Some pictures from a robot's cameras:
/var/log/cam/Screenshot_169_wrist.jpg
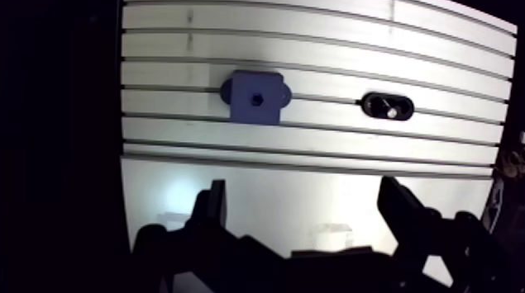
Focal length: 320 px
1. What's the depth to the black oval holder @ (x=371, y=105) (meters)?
0.531 m from the camera.
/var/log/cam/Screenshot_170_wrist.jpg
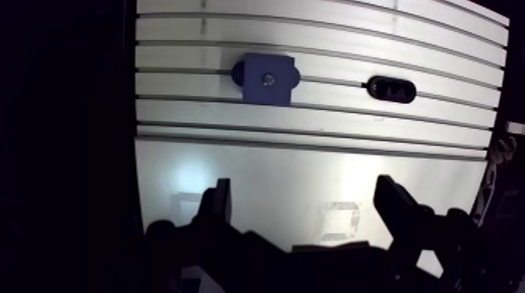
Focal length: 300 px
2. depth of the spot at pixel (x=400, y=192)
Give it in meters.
The spot at pixel (x=400, y=192) sits about 0.140 m away.
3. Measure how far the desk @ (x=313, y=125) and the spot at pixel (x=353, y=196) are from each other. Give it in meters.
~0.175 m
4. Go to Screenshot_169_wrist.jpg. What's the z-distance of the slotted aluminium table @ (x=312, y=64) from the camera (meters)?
0.518 m, roughly.
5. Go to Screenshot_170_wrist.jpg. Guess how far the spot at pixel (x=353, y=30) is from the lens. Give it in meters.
The camera is 0.490 m from the spot at pixel (x=353, y=30).
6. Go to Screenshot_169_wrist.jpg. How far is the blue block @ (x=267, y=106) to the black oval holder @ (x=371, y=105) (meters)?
Just about 0.195 m.
